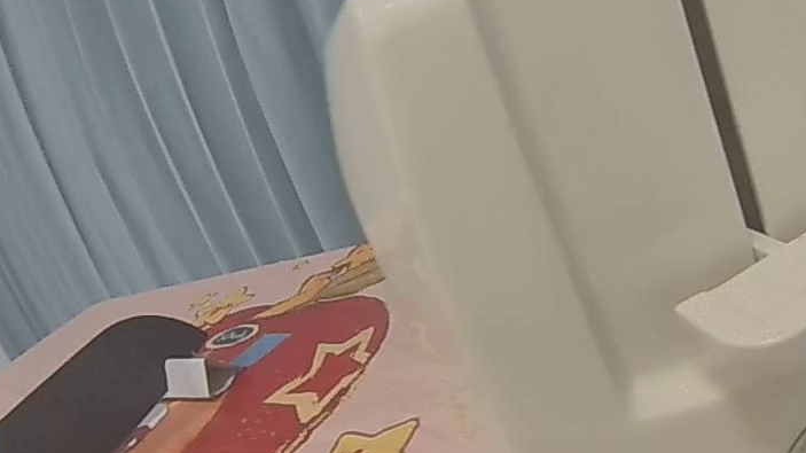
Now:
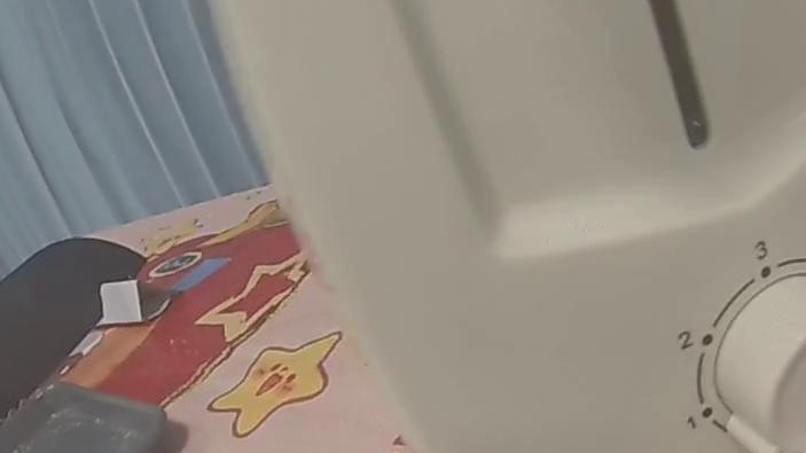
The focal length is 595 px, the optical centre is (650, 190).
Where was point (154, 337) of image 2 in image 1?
[223, 414]
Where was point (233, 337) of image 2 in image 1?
[308, 419]
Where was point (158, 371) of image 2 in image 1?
[235, 450]
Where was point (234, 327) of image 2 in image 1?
[307, 408]
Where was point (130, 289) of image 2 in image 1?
[196, 366]
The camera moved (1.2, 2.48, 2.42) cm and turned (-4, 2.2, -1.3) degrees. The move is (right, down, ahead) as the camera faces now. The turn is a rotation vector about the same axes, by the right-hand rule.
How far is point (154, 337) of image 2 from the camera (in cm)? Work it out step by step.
In image 1: (223, 414)
Lens distortion: too large to triangulate
Estimated depth ≈ 27.8 cm
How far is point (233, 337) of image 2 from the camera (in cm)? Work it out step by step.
In image 1: (308, 419)
Lens distortion: too large to triangulate
Estimated depth ≈ 25.7 cm
